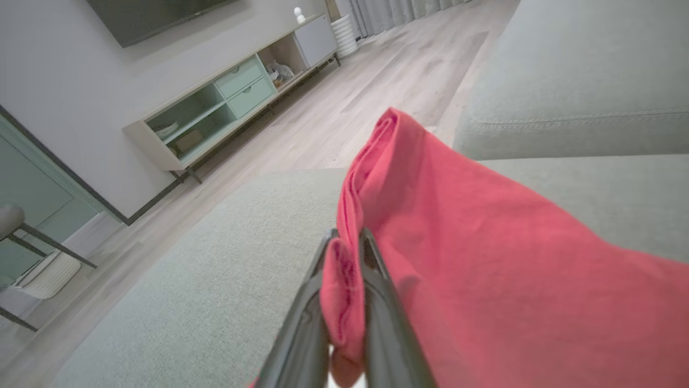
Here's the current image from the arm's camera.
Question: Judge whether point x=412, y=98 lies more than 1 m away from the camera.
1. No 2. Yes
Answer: 2

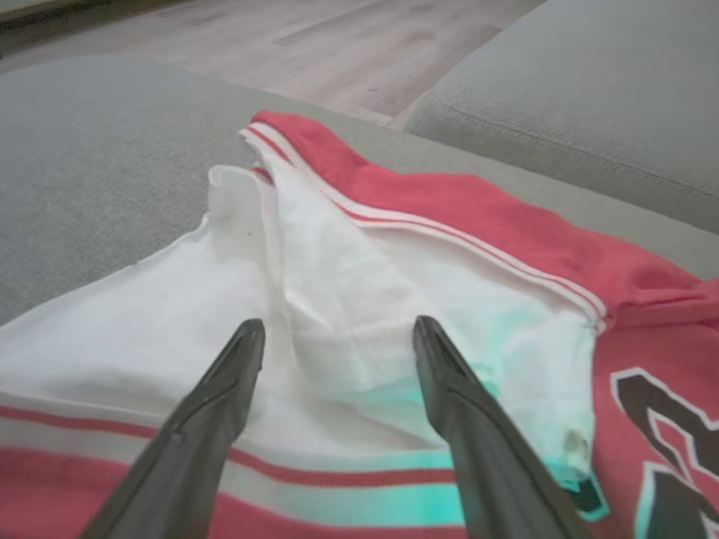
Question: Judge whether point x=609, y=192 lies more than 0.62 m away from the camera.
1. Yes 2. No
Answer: 2

